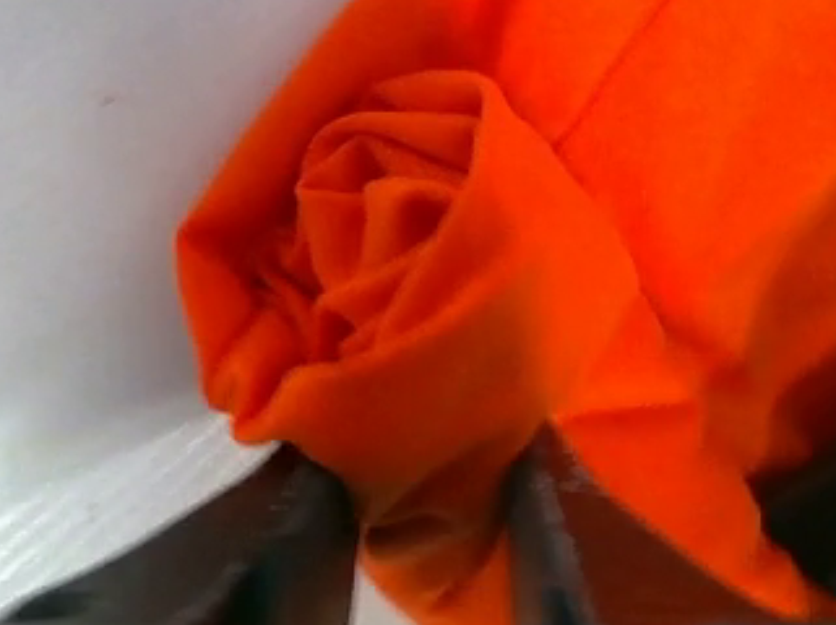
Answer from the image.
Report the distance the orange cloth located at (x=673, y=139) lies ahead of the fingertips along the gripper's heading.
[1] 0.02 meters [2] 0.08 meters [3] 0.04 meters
[3] 0.04 meters
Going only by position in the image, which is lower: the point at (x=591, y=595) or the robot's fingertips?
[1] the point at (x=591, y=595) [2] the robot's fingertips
[1] the point at (x=591, y=595)
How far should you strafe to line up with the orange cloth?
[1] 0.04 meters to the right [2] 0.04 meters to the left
[1] 0.04 meters to the right
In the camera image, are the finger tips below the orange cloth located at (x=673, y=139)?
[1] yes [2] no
[1] yes
